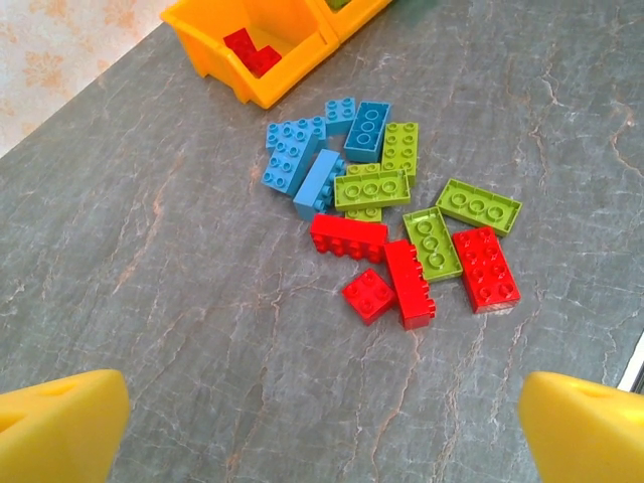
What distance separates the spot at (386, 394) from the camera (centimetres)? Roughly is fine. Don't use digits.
Twenty-nine centimetres
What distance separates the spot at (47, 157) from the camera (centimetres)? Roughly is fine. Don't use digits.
Fifty-one centimetres
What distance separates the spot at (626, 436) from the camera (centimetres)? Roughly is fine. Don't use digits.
Six centimetres
